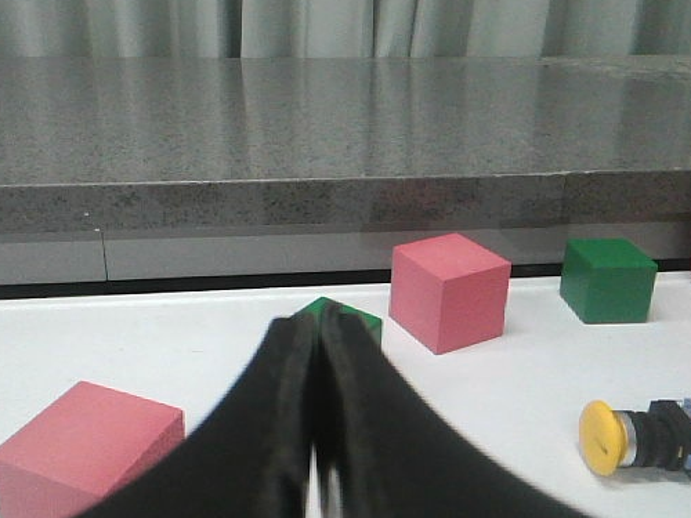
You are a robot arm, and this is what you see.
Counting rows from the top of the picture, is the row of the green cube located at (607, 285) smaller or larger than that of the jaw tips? The row number is smaller for the green cube located at (607, 285).
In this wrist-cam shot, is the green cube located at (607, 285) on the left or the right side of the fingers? The answer is right.
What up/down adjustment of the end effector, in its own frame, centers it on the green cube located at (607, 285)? Move the gripper 15.6 centimeters down.
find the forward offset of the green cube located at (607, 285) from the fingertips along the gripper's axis 34.4 centimeters in the pointing direction.
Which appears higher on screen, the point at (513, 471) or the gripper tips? In the picture, the gripper tips appear higher than the point at (513, 471).
